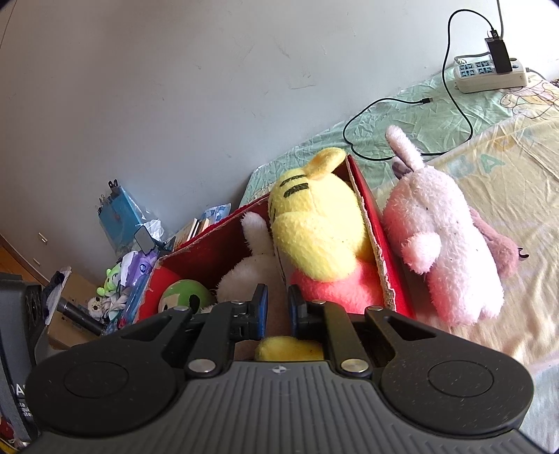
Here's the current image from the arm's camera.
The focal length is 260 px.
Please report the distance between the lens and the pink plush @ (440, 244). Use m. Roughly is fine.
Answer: 0.15
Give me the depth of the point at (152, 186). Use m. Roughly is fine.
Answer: 0.80
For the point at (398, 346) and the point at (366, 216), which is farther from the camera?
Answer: point at (366, 216)
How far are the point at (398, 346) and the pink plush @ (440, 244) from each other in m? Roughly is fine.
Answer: 0.11
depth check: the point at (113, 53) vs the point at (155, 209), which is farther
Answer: point at (155, 209)
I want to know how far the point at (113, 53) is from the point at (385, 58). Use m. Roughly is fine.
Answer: 0.71
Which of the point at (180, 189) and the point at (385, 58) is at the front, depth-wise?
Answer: point at (385, 58)
